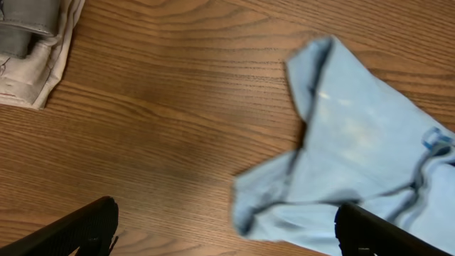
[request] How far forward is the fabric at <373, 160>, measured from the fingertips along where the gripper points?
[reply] 153 mm.
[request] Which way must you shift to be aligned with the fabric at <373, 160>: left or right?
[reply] Right.
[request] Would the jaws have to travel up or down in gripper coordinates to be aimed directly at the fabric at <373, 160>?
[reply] Down.
